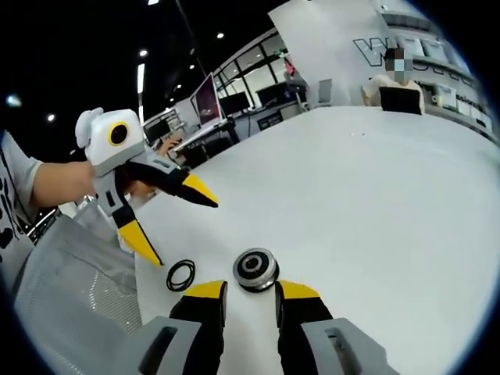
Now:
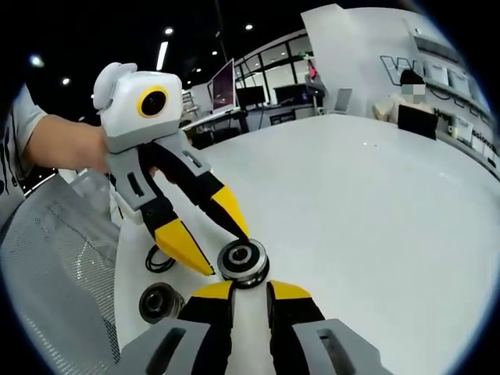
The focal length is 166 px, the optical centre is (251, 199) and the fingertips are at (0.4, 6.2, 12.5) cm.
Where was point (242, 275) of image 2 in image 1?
[255, 281]
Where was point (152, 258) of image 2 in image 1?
[172, 278]
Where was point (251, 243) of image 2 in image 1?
[260, 252]
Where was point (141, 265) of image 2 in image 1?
[162, 286]
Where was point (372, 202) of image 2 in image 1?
[366, 192]
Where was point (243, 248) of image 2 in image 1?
[254, 257]
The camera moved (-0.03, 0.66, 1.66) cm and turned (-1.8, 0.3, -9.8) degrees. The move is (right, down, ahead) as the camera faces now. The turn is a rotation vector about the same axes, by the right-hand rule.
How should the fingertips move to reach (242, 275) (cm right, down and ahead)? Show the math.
In image 1: (255, 281)
Lens distortion: small
Corrected for the turn = (255, 281) rotated by (1.8, -0.3, 9.8) degrees = (241, 274)
Parallax in x = 241 - 242 = -1 px, too small to triangulate
Depth by eye ~ 11.4 cm
Right of the camera ~ -0.7 cm
Down from the camera ~ 5.6 cm
Offset = (right, down, depth) - fingertips = (-0.7, 5.6, 11.4) - (0.4, 6.2, 12.5) = (-1.1, -0.6, -1.1) cm
Between the fingers? yes
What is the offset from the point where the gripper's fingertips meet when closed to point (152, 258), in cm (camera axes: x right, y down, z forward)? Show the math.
In image 1: (172, 278)
Lens distortion: too large to triangulate
Depth by eye ~ 16.6 cm
Right of the camera ~ -11.9 cm
Down from the camera ~ 7.1 cm
Offset = (right, down, depth) - fingertips = (-11.9, 7.1, 16.6) - (0.4, 6.2, 12.5) = (-12.3, 0.9, 4.1) cm
Between the fingers? no
